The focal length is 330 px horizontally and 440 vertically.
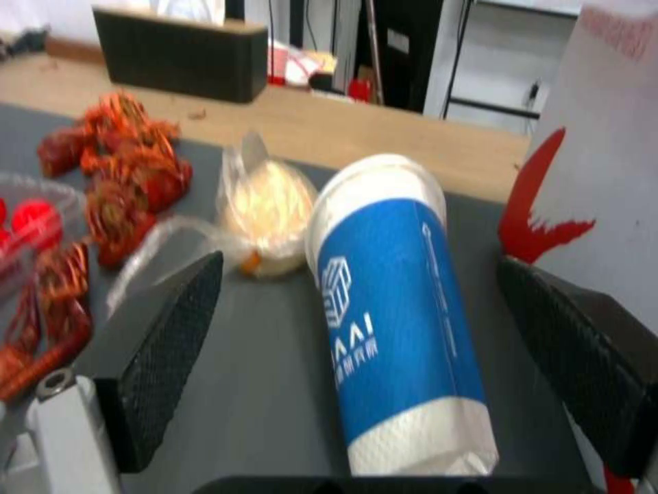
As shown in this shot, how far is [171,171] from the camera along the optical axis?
11.94 inches

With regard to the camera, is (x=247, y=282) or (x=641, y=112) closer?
(x=641, y=112)

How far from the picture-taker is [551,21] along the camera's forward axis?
216.8cm

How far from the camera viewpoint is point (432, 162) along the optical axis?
1.414ft

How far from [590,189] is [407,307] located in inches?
4.38

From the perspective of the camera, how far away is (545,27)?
2.191 metres

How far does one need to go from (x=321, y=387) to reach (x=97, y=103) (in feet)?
1.498

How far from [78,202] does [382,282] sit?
0.236m

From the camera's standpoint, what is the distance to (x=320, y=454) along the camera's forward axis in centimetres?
17.0

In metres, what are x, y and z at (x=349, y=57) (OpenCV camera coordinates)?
(0.131, -0.887, 2.066)

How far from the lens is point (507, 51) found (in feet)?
7.535

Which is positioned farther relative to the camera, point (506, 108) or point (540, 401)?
point (506, 108)

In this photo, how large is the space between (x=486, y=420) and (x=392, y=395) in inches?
1.61

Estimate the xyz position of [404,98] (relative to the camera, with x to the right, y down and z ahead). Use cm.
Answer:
(53.8, -79.0, 235.0)

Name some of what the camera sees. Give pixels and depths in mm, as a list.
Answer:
- blue-and-white paper cup (394,309): 153 mm

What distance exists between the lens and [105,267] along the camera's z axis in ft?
0.782

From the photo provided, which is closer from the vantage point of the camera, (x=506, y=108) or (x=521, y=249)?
(x=521, y=249)

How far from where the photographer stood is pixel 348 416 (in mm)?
153
